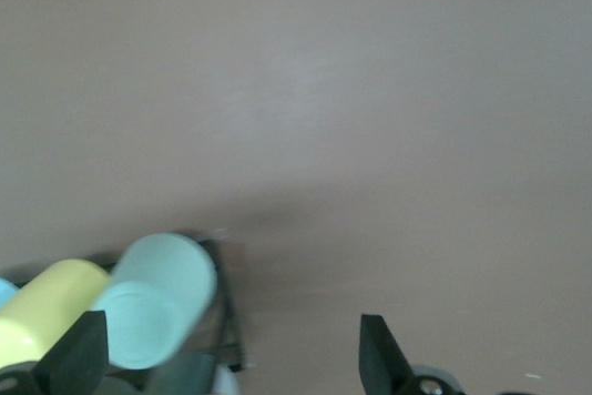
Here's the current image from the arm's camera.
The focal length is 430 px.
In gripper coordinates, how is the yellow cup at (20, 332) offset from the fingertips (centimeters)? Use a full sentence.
Relative to the gripper's fingertips, the yellow cup at (20, 332) is positioned 14.0 cm left, 5.4 cm down and 9.6 cm forward.
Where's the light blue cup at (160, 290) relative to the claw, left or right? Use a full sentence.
For alignment with the light blue cup at (160, 290), the direction of travel is left.
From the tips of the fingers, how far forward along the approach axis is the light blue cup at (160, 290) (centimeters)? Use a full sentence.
The along-axis distance from the fingertips to the light blue cup at (160, 290) works out to 10.8 cm.
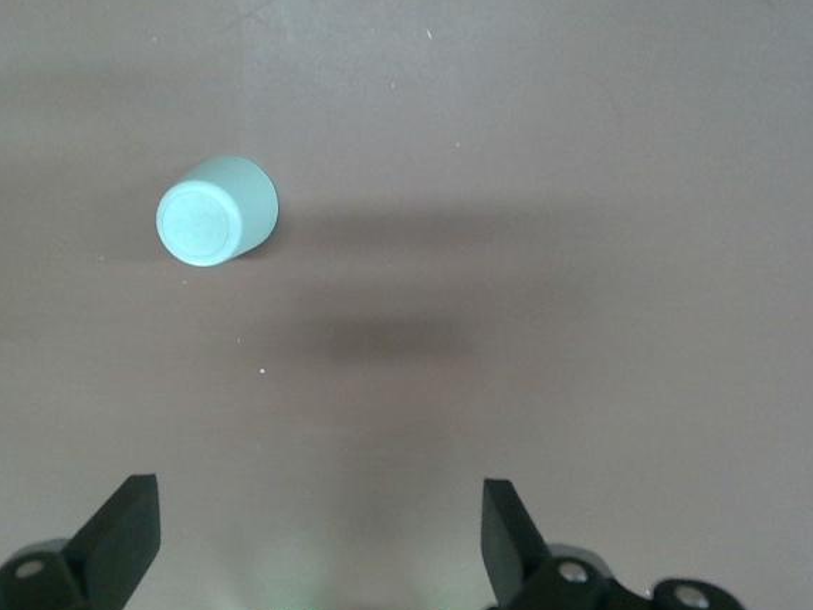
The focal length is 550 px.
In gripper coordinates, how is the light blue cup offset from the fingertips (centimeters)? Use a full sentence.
Relative to the gripper's fingertips, the light blue cup is positioned 7.6 cm left, 8.9 cm up and 19.6 cm forward.
